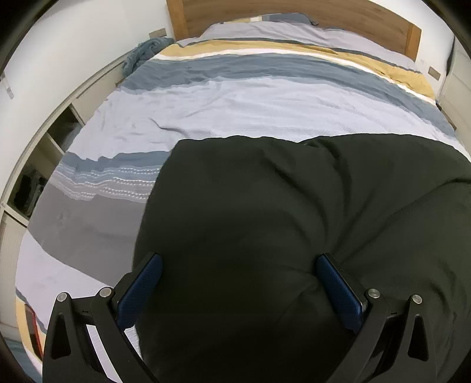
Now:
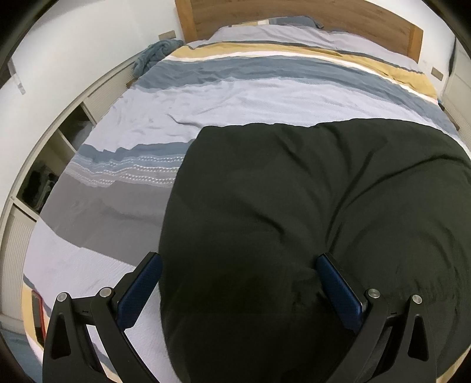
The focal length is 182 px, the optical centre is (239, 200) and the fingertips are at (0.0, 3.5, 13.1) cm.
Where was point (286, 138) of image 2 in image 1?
[275, 154]
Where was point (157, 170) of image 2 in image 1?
[137, 184]
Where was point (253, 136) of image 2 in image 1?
[236, 151]
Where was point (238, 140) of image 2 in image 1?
[219, 154]
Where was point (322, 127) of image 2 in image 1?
[318, 143]
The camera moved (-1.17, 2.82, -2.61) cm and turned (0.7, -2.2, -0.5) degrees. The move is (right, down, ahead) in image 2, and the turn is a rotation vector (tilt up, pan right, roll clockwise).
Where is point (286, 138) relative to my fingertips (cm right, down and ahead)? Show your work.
Same point in image 1: (275, 154)
Lens distortion: too large to triangulate
Depth ≈ 15.1 cm
Right of the camera ≈ 4.2 cm
Down from the camera ≈ -5.5 cm
From the fingertips = (right, down, depth) - fingertips = (4.2, -5.5, 15.1) - (0.0, 3.5, 13.1) = (4.2, -9.0, 2.0) cm
Would closing now pinch that exact spot? no
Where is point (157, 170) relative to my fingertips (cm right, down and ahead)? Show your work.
Same point in image 1: (137, 184)
Lens distortion: large, but it has little effect on this depth
Without the rotation = (137, 184) rotated by (-0.7, 2.2, 0.5) degrees = (146, 186)
Disparity in y = 186 - 170 = 16 px
Pixels from centre = 186 - 200 = -14 px
Depth = (focal length · move down - pixels from centre · move ahead) / disparity = (182 · 2.82 - (-14) · (-2.61)) / 16 = (513.24 - 36.54) / 16 = 476.7 / 16 = 29.8 cm
Right of the camera ≈ -14.6 cm
Down from the camera ≈ -5.4 cm
From the fingertips = (right, down, depth) - fingertips = (-14.6, -5.4, 29.8) - (0.0, 3.5, 13.1) = (-14.6, -8.9, 16.7) cm
Would closing now pinch that exact spot? no
